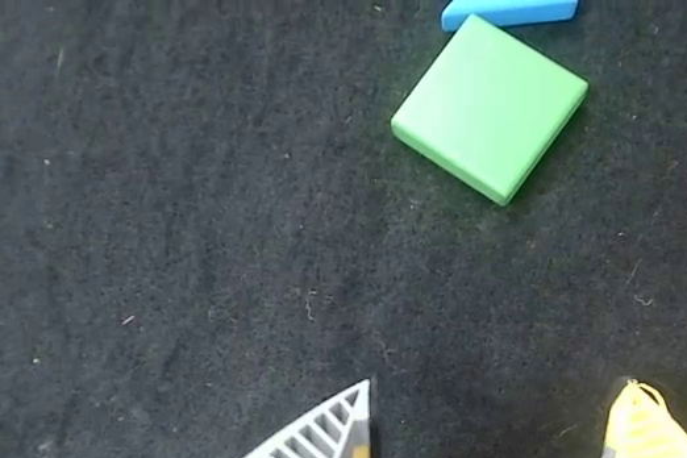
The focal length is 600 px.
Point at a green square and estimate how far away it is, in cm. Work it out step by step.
Position in the image: (491, 107)
Edges: (447, 170), (529, 47)
Span in pixels = sqrt((529 - 447)^2 + (170 - 47)^2) = 148 px
Physical span: about 3.6 cm
Depth = focal length * physical span / span in pixels = 600 * 3.6 / 148 = 14.6 cm
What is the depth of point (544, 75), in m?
0.15
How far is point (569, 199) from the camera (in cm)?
15.0
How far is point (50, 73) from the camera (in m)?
0.17
